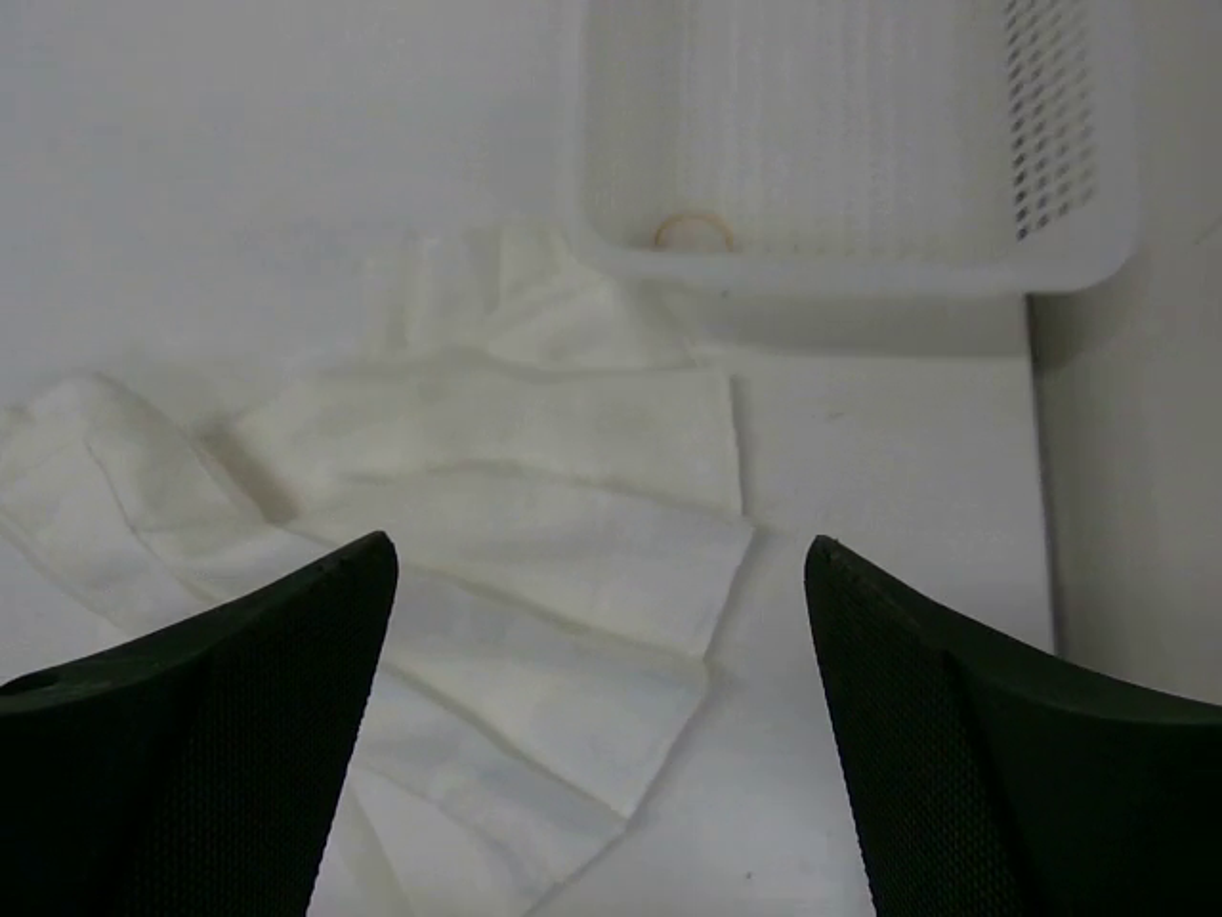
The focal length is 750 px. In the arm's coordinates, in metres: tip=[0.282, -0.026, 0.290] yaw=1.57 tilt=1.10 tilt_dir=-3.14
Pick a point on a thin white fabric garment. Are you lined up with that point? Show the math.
Thin white fabric garment: at (506, 291)
Going straight down, the gripper lands at: (628, 599)
Error right in the image ~ -0.072 m
Error up in the image ~ 0.178 m
Image right, in the arm's axes = (cos(yaw), sin(yaw)) = (cos(1.57), sin(1.57)) = (0.001, 1.000)
Image up, in the arm's axes = (-sin(yaw), cos(yaw)) = (-1.000, 0.001)
Move = error right * image right + error up * image up = -0.072 * (0.001, 1.000) + 0.178 * (-1.000, 0.001) = (-0.178, -0.072) m
New position = tip + move = (0.282, -0.026) + (-0.178, -0.072) = (0.104, -0.098) m
Distance to move = sqrt((-0.178)**2 + (-0.072)**2) = 0.192 m
Lined up (within 0.02 m)? 0.192 >= 0.02, so no
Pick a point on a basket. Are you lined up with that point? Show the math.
Basket: at (884, 148)
Going straight down, the gripper lands at: (628, 599)
Error right in the image ~ 0.153 m
Error up in the image ~ 0.264 m
Image right, in the arm's axes = (cos(yaw), sin(yaw)) = (cos(1.57), sin(1.57)) = (0.001, 1.000)
Image up, in the arm's axes = (-sin(yaw), cos(yaw)) = (-1.000, 0.001)
Move = error right * image right + error up * image up = 0.153 * (0.001, 1.000) + 0.264 * (-1.000, 0.001) = (-0.264, 0.153) m
New position = tip + move = (0.282, -0.026) + (-0.264, 0.153) = (0.018, 0.127) m
Distance to move = sqrt((-0.264)**2 + 0.153**2) = 0.305 m
Lined up (within 0.02 m)? 0.305 >= 0.02, so no
